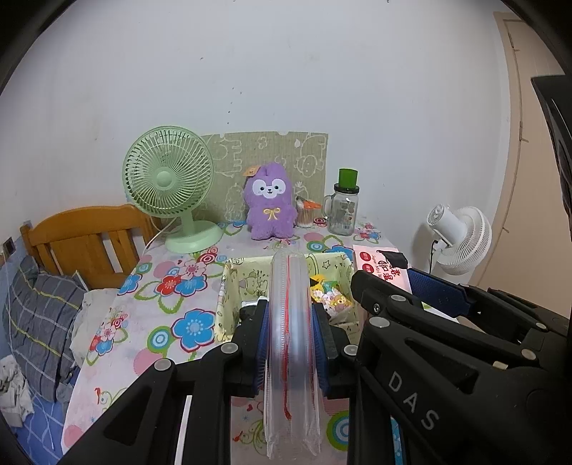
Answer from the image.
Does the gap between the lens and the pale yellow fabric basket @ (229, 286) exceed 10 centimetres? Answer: Yes
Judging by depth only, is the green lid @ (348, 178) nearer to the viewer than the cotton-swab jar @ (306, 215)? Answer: Yes
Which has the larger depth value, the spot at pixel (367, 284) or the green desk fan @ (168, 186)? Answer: I think the green desk fan @ (168, 186).
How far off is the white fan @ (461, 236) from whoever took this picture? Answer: Estimated at 63.0 centimetres.
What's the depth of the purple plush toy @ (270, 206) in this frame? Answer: Somewhere near 57.2 centimetres.
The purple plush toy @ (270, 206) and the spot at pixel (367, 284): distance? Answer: ~48.4 centimetres
